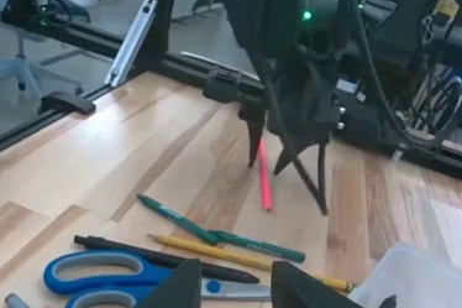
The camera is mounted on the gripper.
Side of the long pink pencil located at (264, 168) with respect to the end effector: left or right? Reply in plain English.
The side of the gripper that the long pink pencil located at (264, 168) is on is the right.
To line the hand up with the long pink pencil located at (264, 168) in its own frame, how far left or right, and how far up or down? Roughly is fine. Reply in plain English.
To center the long pink pencil located at (264, 168) on the tool axis, the gripper moves 7 centimetres to the right and 7 centimetres down.
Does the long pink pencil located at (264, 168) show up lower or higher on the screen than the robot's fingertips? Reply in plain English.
In the photo, the long pink pencil located at (264, 168) appears higher than the robot's fingertips.
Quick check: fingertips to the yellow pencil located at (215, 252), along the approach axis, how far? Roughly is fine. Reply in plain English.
For the fingertips to be even with the yellow pencil located at (215, 252), the arm must advance 20 centimetres.
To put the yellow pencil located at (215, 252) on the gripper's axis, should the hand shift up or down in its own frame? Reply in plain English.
For pointing at the yellow pencil located at (215, 252), the required vertical shift in the gripper's frame is down.
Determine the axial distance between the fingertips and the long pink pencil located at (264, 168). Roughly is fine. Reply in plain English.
Depth-wise, along the approach, the long pink pencil located at (264, 168) lies in front of the fingers by 37 centimetres.
